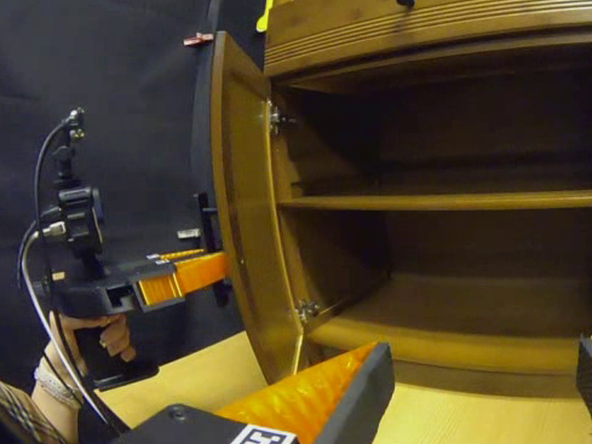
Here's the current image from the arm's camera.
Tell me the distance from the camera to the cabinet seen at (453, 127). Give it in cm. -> Close to 74.8 centimeters.
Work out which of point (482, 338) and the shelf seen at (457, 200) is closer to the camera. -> Closer: the shelf seen at (457, 200)
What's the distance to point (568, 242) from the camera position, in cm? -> It's about 67.6 centimeters away.
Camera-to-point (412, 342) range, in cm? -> Roughly 62.4 centimeters from the viewpoint.
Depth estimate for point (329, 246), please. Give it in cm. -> 77.0 centimeters or so.
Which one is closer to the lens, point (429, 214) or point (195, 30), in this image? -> It looks like point (429, 214) is nearer.
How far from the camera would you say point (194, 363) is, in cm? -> About 85.9 centimeters from the camera.
